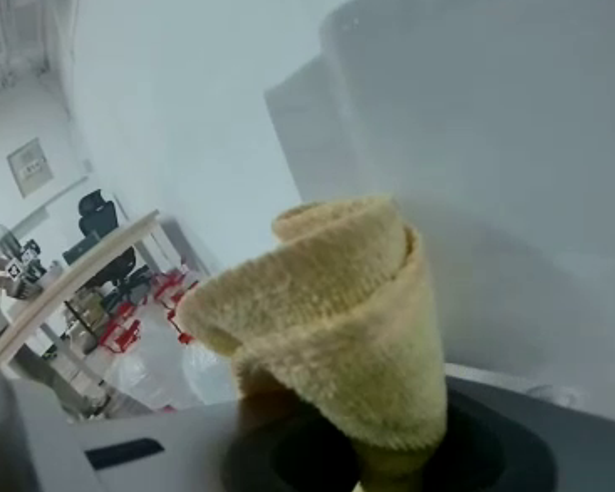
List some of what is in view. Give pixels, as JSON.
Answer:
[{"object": "white water dispenser", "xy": [609, 146]}, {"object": "rolled yellow cloth", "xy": [352, 313]}]

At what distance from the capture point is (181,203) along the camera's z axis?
101.6cm

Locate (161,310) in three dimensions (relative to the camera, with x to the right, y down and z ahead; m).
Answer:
(-0.531, 0.220, 0.911)

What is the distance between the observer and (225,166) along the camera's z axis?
2.105ft

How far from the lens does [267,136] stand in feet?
1.58

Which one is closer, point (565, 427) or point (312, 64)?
point (565, 427)

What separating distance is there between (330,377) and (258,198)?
564 mm

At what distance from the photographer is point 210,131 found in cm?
61.3

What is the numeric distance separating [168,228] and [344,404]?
141.8cm

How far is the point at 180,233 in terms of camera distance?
127.8cm

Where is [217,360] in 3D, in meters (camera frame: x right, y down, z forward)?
(-0.249, 0.292, 0.661)

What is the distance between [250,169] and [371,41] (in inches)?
14.86

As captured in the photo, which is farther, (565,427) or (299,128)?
(299,128)

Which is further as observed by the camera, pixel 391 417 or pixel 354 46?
pixel 354 46

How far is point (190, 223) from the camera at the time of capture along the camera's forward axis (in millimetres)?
1076

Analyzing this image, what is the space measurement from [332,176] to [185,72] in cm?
48.7

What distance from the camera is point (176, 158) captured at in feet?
2.73

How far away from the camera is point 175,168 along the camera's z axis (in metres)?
0.89
